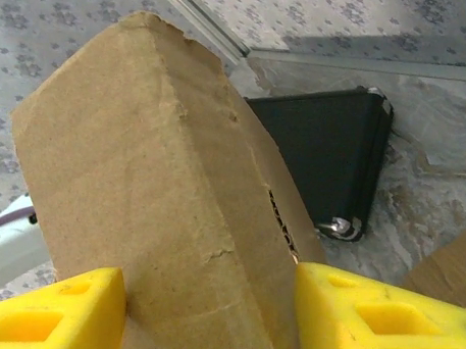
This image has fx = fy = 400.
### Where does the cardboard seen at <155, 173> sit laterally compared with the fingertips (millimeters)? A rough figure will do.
13 mm left

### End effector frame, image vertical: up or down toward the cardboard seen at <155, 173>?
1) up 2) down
1) up

